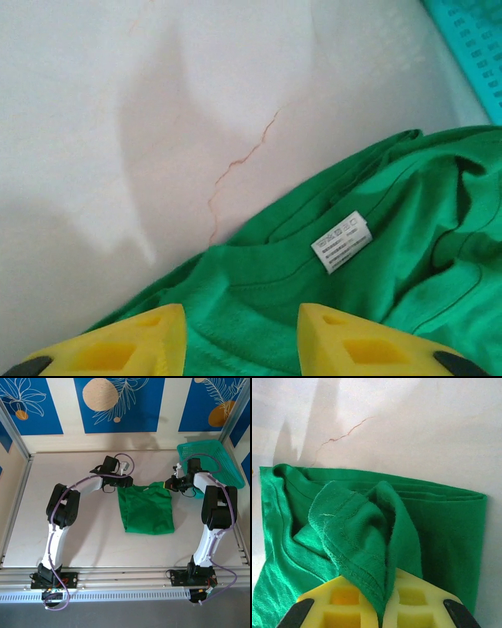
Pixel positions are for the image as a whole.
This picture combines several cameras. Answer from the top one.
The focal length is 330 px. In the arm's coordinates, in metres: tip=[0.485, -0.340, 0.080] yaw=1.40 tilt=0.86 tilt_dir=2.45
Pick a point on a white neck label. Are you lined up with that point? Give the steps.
White neck label: pixel (341, 242)
Going straight down, the gripper lands at: (189, 313)
Error right in the image ~ 0.084 m
Error up in the image ~ 0.032 m
Image right, in the arm's axes = (cos(yaw), sin(yaw)) = (cos(1.40), sin(1.40)) = (0.170, 0.985)
Image up, in the arm's axes = (-sin(yaw), cos(yaw)) = (-0.985, 0.170)
Move = error right * image right + error up * image up = 0.084 * (0.170, 0.985) + 0.032 * (-0.985, 0.170) = (-0.017, 0.088) m
New position = tip + move = (0.485, -0.340) + (-0.017, 0.088) = (0.468, -0.252) m
Distance to move = sqrt((-0.017)**2 + 0.088**2) = 0.090 m
Lined up (within 0.02 m)? 0.090 >= 0.02, so no
